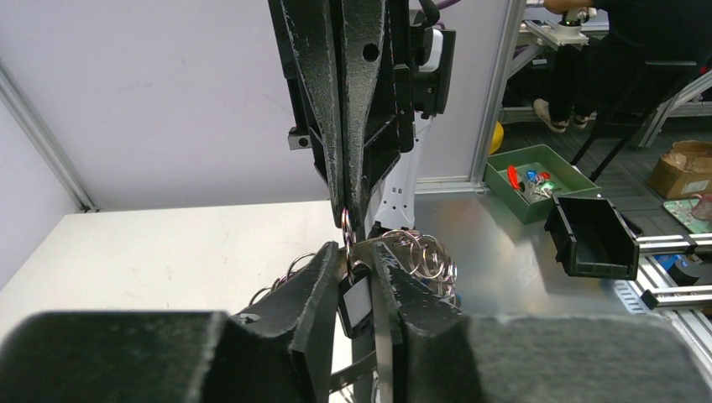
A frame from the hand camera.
The depth of pixel (526,157) is 96 cm.
The 3D distance between pixel (267,167) and pixel (526,157) comes to 67 cm.
Ranking pixel (490,235) and pixel (529,102) by depth, the farther comes out as pixel (529,102).
The distance between the lens and pixel (235,222) is 84 cm.
Between pixel (545,46) and pixel (267,167), the one closer to the camera is pixel (267,167).
Along the camera's viewing axis, pixel (32,98) is 75 cm out.
